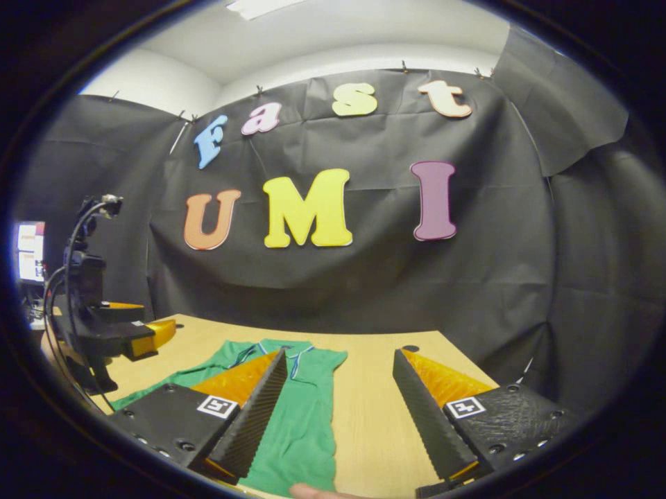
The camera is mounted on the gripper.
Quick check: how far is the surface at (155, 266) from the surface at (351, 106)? 1302 mm.
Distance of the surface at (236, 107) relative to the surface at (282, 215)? 887 mm.
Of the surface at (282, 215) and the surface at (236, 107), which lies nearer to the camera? The surface at (282, 215).
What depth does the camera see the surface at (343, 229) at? 743 mm.
